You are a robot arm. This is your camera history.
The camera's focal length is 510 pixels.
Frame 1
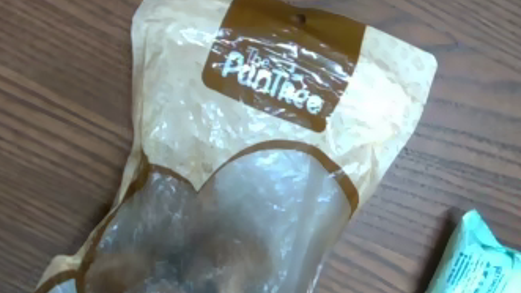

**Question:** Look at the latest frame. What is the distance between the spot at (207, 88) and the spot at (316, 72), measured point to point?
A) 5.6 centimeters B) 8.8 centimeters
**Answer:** A

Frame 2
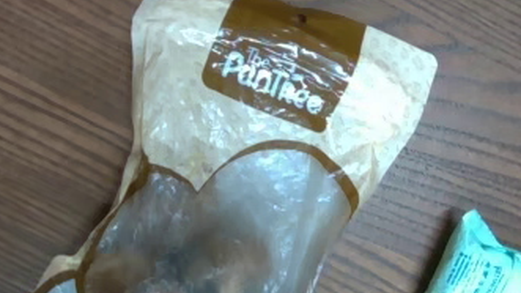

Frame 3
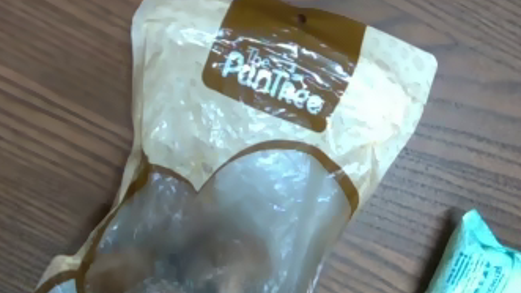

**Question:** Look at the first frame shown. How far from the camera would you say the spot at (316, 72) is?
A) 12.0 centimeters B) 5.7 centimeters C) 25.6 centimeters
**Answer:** C

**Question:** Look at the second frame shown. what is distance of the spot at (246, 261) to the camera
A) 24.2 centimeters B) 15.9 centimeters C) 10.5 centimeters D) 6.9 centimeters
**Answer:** A

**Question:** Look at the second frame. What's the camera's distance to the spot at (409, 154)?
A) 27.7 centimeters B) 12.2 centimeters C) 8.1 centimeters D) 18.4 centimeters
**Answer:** A

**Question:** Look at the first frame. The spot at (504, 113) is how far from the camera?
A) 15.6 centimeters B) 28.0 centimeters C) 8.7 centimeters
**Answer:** B

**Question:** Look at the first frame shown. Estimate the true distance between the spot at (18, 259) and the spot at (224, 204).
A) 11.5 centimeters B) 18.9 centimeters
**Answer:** A

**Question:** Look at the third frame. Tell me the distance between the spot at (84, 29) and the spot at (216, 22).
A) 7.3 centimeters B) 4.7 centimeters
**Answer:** A

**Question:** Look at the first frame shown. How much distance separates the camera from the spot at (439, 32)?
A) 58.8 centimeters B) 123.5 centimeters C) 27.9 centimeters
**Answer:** C

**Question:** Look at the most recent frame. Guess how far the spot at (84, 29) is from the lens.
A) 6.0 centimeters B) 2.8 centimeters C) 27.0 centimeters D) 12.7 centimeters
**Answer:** C

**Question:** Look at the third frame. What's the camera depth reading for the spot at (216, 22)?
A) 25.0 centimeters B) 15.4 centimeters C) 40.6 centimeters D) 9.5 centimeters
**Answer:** A

